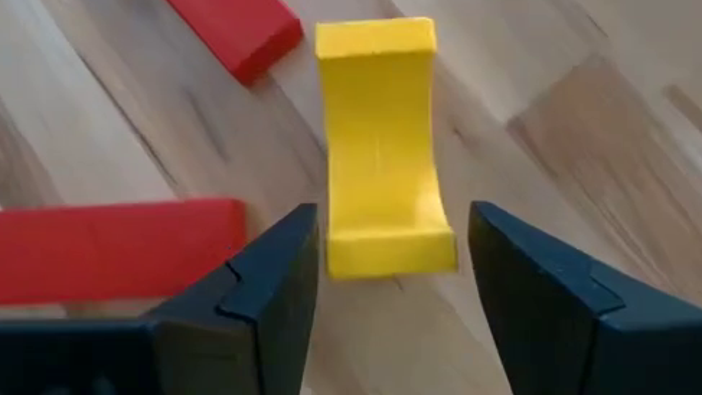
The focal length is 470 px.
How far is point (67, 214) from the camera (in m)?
0.123
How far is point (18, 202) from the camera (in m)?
0.138
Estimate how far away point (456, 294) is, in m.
0.128
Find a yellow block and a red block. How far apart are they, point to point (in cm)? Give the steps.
Yellow block: at (392, 235), depth ~ 10.7 cm
Red block: at (81, 254), depth ~ 12.1 cm
Offset in the image plane ~ 8.1 cm
Depth offset = 12.1 - 10.7 = 1.4 cm
Straight-line distance = sqrt(offset in the image plane**2 + depth offset**2) = sqrt(8.1**2 + 1.4**2) = 8.2 cm
